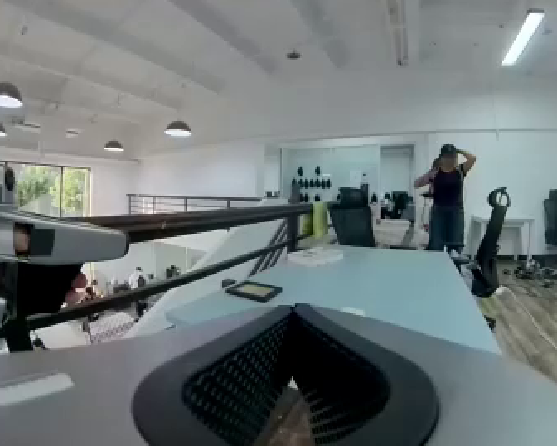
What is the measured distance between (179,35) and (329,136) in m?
3.121

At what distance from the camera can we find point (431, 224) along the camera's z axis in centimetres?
236.2

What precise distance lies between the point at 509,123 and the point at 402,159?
2.684 m

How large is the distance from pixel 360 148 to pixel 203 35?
3828mm

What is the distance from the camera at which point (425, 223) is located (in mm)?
4417

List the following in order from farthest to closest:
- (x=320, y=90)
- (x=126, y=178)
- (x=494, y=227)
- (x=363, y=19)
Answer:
(x=126, y=178)
(x=320, y=90)
(x=363, y=19)
(x=494, y=227)

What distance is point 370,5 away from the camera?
235.1 cm

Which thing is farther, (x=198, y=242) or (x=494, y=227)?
(x=198, y=242)

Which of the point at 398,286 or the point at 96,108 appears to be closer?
the point at 398,286

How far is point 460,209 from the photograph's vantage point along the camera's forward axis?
7.143 ft

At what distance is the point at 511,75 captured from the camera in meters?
2.567

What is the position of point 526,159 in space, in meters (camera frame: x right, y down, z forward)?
(3.812, -0.836, 2.710)

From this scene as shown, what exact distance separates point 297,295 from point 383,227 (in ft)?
6.409

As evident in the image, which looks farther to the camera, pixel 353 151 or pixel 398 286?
pixel 353 151

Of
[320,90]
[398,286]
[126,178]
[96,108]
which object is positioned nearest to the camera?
[398,286]

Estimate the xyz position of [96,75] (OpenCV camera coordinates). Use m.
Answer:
(-3.754, -2.820, 3.912)

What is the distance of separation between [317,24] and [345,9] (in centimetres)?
48.9

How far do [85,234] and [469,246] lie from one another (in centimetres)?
449.0

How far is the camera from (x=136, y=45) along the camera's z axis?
321.0 centimetres

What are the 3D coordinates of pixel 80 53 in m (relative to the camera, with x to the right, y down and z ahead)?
(-3.647, -2.851, 3.206)

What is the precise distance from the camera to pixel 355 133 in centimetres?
405.1

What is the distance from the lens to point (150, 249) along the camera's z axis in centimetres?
768.4

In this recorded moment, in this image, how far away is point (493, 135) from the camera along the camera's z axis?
294.1 centimetres
